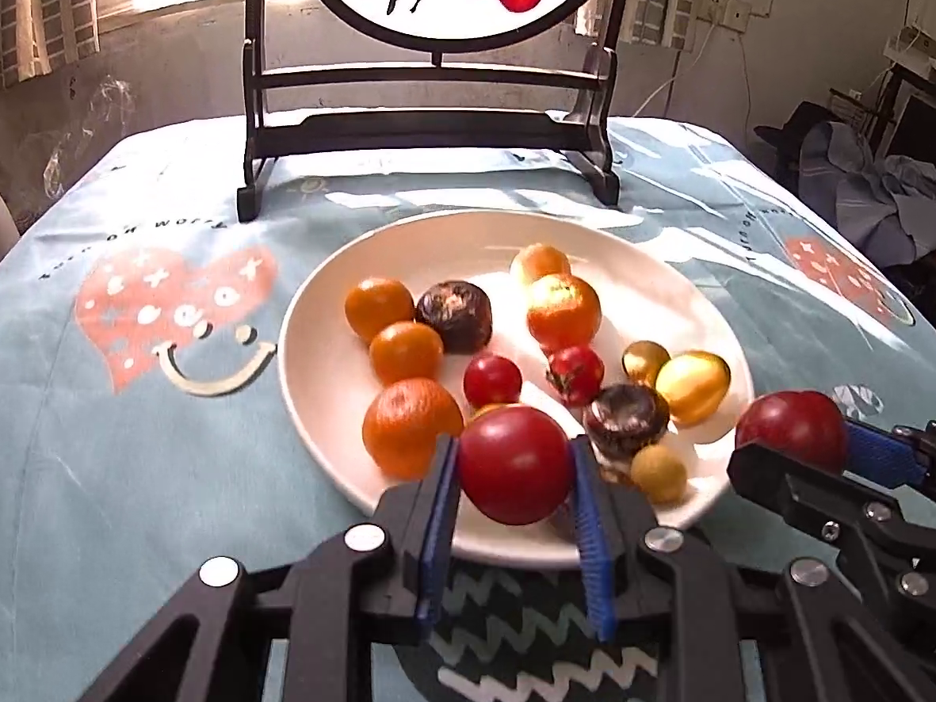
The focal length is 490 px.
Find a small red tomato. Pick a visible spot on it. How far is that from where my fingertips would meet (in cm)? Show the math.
Where the fingertips would meet: at (511, 449), depth ≈ 13.1 cm
Small red tomato: at (514, 464), depth ≈ 10.5 cm
Ahead = object depth - fingertip depth = 10.5 - 13.1 = -2.6 cm
Right of the fingertips ≈ 0.1 cm
Down from the fingertips ≈ -0.3 cm
Distance = √(ahead² + right² + down²) = √((-2.6)² + 0.1² + (-0.3)²) = 2.6 cm
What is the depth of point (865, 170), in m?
0.968
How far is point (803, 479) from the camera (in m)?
0.111
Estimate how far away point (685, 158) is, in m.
0.580
